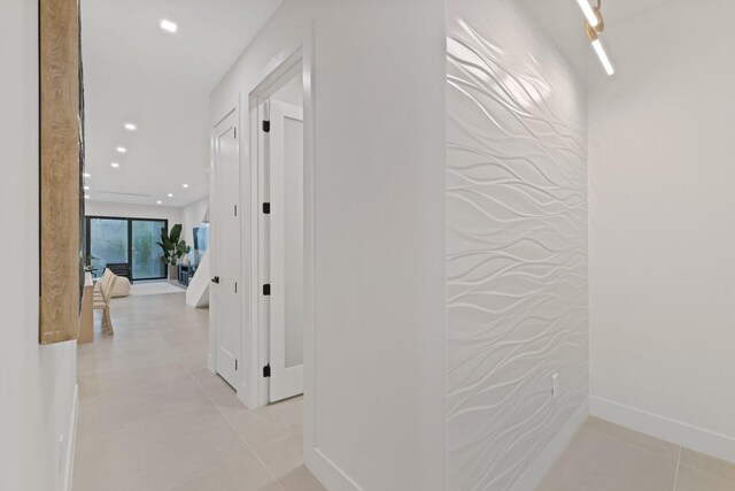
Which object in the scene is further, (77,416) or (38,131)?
(77,416)

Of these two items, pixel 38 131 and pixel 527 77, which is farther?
pixel 527 77

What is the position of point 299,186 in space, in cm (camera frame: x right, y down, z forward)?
(-57, -49, 279)

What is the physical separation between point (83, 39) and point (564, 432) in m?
4.38

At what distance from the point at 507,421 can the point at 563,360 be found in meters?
0.81

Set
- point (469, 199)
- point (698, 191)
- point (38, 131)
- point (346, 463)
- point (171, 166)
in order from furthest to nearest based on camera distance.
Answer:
point (171, 166), point (698, 191), point (346, 463), point (469, 199), point (38, 131)

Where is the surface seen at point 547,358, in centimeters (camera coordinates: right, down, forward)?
(102, 64, 189)

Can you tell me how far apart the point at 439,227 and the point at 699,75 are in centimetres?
222

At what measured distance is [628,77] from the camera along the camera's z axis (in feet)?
7.62

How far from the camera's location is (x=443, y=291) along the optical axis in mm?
1212

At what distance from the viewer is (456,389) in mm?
1253

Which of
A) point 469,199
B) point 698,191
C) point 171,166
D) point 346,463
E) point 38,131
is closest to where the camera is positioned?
point 38,131

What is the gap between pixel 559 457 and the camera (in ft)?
6.55

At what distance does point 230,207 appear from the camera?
288 cm

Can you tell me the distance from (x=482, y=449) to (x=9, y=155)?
5.63ft

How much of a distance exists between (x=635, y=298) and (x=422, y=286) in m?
1.98

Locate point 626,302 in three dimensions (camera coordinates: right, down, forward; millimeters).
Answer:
(1840, 408, 2361)

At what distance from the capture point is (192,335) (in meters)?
4.61

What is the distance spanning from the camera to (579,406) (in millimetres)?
2330

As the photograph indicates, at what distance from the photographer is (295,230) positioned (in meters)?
2.76

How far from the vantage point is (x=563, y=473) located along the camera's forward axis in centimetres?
186

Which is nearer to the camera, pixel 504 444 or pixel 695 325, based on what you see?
pixel 504 444

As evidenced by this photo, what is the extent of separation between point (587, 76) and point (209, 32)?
111 inches
